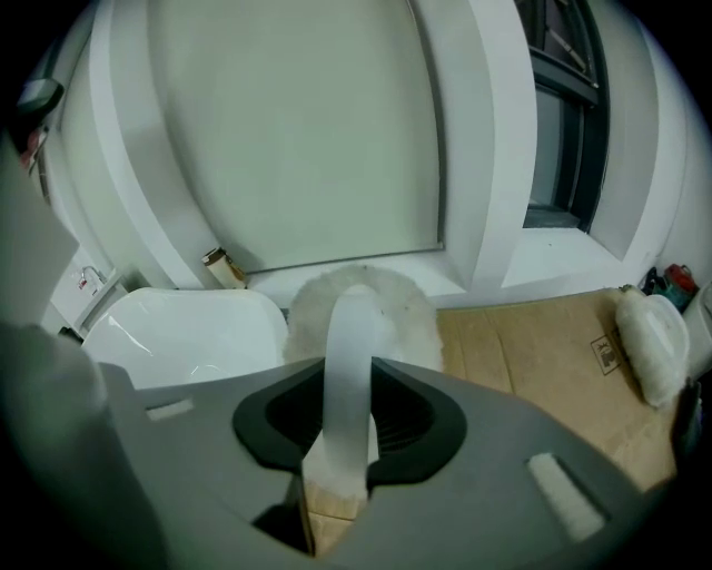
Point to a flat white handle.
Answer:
(346, 355)

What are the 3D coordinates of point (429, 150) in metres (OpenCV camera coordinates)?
(0.178, -0.312, 0.326)

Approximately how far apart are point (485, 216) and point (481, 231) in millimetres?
34

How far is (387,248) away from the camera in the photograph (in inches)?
20.59

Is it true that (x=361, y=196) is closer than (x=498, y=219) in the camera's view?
No

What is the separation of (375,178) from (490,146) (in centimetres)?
26.8

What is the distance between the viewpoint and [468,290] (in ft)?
1.238

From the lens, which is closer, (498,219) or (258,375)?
(258,375)

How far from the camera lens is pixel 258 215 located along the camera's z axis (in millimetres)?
481

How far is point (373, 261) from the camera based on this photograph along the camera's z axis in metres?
0.540

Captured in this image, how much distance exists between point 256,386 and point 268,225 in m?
0.550

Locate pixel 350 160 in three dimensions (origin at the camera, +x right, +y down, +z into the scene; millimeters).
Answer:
(-12, -295, 364)

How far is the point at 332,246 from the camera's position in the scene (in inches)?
21.14

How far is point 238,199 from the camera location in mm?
447

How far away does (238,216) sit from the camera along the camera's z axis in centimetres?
48.7

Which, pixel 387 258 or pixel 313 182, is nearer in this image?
pixel 313 182

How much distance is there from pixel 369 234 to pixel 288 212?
0.837ft

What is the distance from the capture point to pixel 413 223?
0.459m
